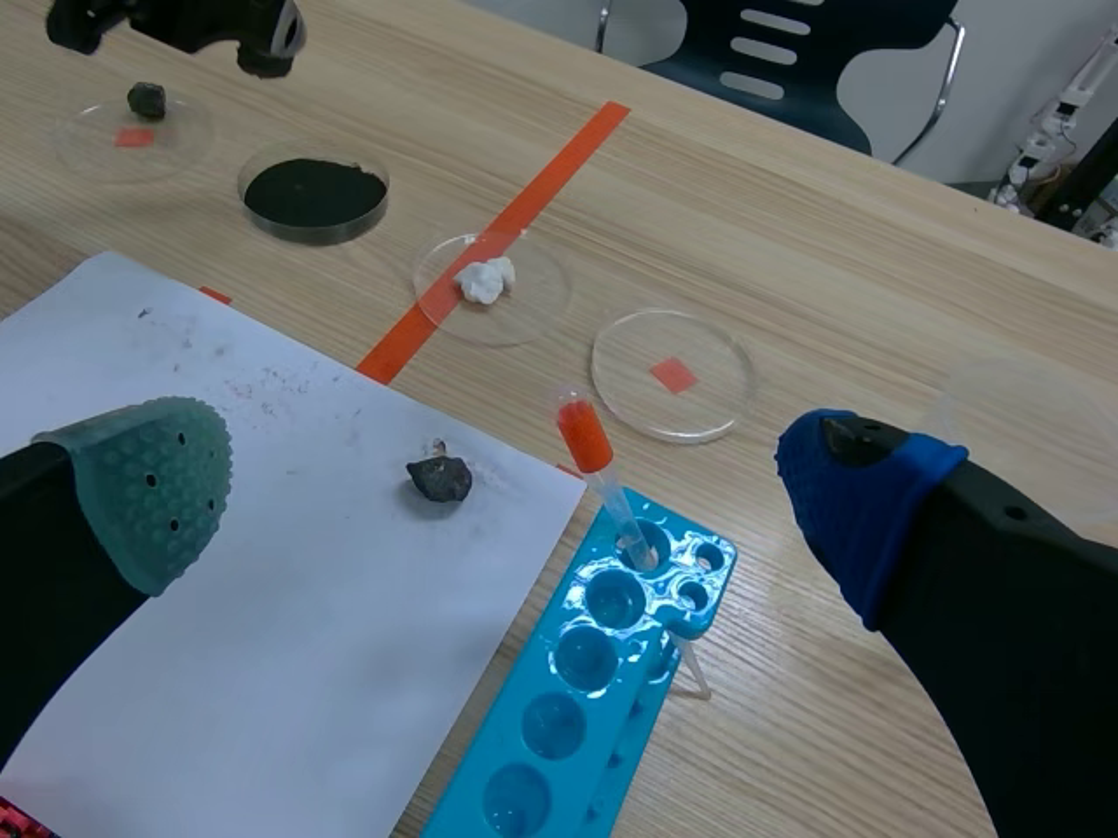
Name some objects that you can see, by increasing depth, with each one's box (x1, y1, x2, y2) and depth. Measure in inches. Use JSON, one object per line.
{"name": "test tube", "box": [556, 388, 711, 700], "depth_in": 8.4}
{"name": "blue test tube rack", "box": [423, 491, 737, 838], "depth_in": 8.6}
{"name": "white paper sheet", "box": [0, 253, 583, 838], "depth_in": 11.8}
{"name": "black rock", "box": [405, 456, 472, 503], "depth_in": 12.0}
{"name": "clear petri dish", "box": [592, 309, 756, 443], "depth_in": 15.0}
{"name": "white cotton ball", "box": [456, 262, 503, 306], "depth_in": 15.2}
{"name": "clear petri dish", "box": [921, 360, 1118, 525], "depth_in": 15.6}
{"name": "white cotton ball", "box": [489, 257, 515, 293], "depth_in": 15.6}
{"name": "clear petri dish", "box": [412, 232, 573, 346], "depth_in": 15.9}
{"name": "petri dish with black powder", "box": [238, 143, 390, 246], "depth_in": 16.7}
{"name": "clear petri dish", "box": [52, 91, 215, 183], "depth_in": 17.0}
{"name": "black rock", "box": [128, 82, 166, 120], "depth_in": 17.1}
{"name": "dark chair", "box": [645, 0, 964, 164], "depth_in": 43.7}

